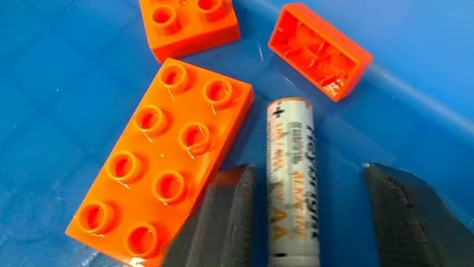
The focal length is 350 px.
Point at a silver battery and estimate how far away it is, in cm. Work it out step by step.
Pixel: (291, 138)
Edges: (267, 184), (316, 183)
Apparent size = sqrt((316 - 267)**2 + (184 - 183)**2) = 49 px
Physical size ~ 1.4 cm
Distance = focal length * physical size / apparent size = 350 * 1.4 / 49 = 10.0 cm
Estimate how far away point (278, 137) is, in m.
0.102
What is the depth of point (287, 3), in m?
0.121
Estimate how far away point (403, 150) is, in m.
0.109
